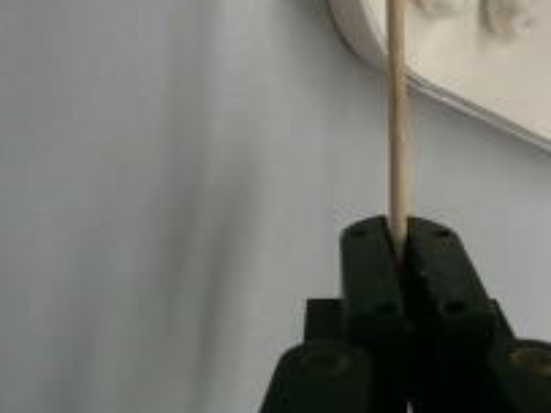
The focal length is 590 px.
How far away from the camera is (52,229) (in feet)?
0.357

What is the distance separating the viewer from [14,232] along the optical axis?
105 millimetres

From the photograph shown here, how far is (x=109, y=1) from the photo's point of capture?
11.3 centimetres

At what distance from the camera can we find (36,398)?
0.109 metres

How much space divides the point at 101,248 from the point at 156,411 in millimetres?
35

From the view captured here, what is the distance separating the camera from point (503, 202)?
187 mm

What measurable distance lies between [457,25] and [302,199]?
71 mm

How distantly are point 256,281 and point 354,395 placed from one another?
7.3 cm

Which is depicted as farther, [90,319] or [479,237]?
[479,237]

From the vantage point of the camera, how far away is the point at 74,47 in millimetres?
109

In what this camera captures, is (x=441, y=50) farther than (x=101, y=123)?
Yes

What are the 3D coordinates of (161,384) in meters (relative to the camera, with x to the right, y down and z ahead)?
(-0.023, 0.036, 0.122)

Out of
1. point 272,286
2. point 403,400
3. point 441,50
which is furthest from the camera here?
point 441,50

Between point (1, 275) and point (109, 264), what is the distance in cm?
1.8

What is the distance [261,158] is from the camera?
133 millimetres

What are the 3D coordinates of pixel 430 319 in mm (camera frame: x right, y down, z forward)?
(20, 15, 76)

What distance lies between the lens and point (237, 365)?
0.132 meters

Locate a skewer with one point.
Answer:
[394, 80]
